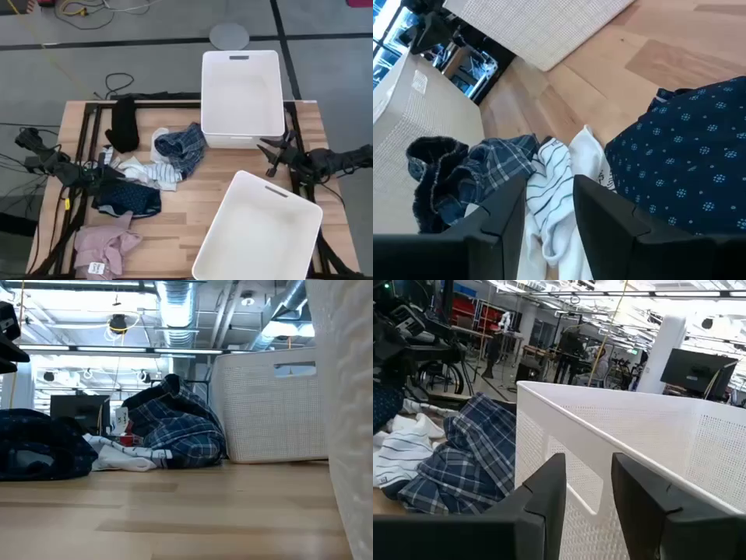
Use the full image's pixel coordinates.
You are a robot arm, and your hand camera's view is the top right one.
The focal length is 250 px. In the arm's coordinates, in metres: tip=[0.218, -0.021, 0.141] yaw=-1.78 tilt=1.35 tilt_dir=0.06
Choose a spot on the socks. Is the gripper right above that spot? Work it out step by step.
Socks: at (560, 178)
Going straight down, the gripper lands at: (700, 274)
Error right in the image: about -0.090 m
Error up in the image: about 0.133 m
Image right, in the arm's axes = (cos(yaw), sin(yaw)) = (cos(-1.78), sin(-1.78)) = (-0.208, -0.978)
Image up, in the arm's axes = (-sin(yaw), cos(yaw)) = (0.978, -0.208)
Move = error right * image right + error up * image up = -0.090 * (-0.208, -0.978) + 0.133 * (0.978, -0.208) = (0.149, 0.060) m
New position = tip + move = (0.218, -0.021) + (0.149, 0.060) = (0.367, 0.039) m
Length of the move = sqrt(0.149^2 + 0.060^2) = 0.161 m
Lined up (within 0.02 m)? 0.161 >= 0.02, so no
